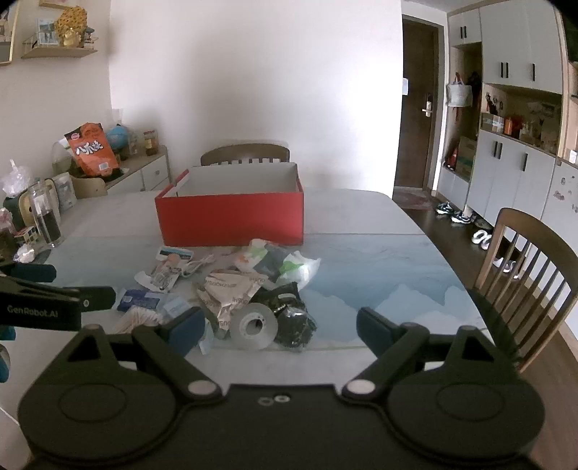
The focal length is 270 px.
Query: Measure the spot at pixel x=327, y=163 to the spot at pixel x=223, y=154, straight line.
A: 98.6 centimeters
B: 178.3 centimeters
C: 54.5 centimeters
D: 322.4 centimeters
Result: C: 54.5 centimeters
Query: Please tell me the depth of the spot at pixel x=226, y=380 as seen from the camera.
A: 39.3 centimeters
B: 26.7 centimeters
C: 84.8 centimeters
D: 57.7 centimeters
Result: B: 26.7 centimeters
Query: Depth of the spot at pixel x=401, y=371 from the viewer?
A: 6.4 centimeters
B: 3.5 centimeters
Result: A: 6.4 centimeters
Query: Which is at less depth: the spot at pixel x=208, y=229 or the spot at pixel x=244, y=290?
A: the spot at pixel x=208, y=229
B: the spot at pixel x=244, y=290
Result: B: the spot at pixel x=244, y=290
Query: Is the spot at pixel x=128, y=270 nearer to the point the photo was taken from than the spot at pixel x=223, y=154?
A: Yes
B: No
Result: A: Yes
